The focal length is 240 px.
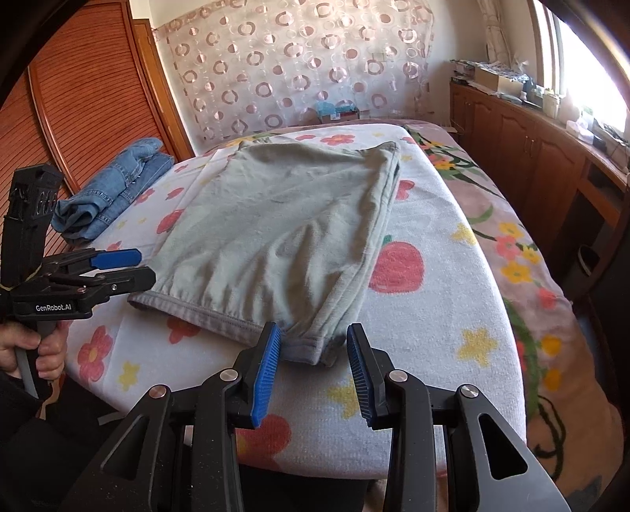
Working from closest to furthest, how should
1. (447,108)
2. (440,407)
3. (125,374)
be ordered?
(440,407) → (125,374) → (447,108)

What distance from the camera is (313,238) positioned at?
0.19 metres

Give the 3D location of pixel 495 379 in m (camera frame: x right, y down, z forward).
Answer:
(0.100, 0.060, 0.096)

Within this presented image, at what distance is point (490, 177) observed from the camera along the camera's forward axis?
128.1 cm

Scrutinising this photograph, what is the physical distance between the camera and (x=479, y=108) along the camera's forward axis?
1137mm

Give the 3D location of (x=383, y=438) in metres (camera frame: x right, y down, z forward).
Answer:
(0.034, 0.083, 0.095)

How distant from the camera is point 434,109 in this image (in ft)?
5.36

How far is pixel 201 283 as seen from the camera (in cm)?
17.8

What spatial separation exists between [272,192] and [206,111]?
7.667ft

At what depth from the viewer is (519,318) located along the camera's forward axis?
367 millimetres

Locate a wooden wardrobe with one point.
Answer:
(78,99)

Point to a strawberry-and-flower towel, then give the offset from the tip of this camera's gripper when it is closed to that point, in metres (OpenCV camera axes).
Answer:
(433, 307), offset (0.073, -0.013, 0.008)

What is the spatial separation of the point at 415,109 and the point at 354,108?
1.844 feet

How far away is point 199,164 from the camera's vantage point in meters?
0.42

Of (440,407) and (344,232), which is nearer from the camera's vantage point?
(440,407)

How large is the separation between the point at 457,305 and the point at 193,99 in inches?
102.42

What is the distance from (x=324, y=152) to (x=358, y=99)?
196.7 centimetres

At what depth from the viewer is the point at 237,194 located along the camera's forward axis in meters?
0.26

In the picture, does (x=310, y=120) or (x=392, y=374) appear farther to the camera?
(x=310, y=120)
